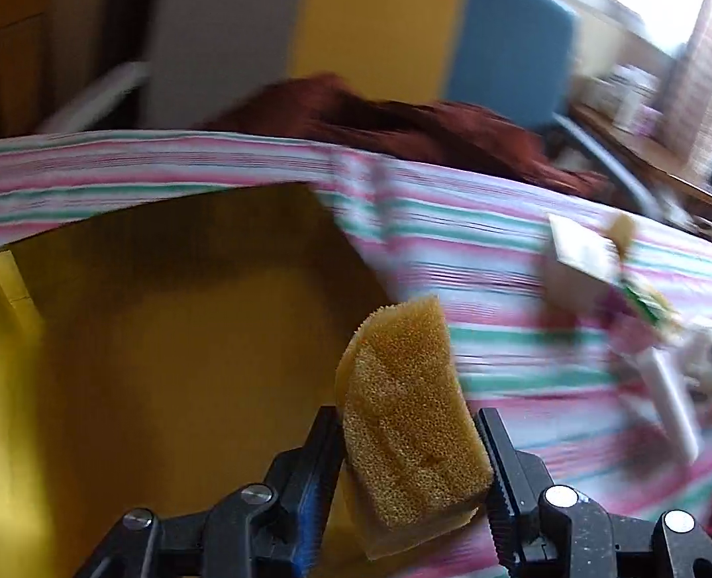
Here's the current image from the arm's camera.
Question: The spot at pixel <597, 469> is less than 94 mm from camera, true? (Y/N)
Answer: N

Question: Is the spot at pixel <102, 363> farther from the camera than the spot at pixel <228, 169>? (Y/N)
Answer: N

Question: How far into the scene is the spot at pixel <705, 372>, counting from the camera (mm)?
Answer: 275

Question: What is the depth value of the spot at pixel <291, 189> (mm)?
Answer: 315

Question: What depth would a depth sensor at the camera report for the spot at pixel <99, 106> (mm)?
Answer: 615

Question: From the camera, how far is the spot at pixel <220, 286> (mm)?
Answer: 293

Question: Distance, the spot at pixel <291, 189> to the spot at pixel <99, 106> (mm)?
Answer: 609

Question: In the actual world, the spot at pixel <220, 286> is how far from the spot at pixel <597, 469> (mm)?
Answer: 303

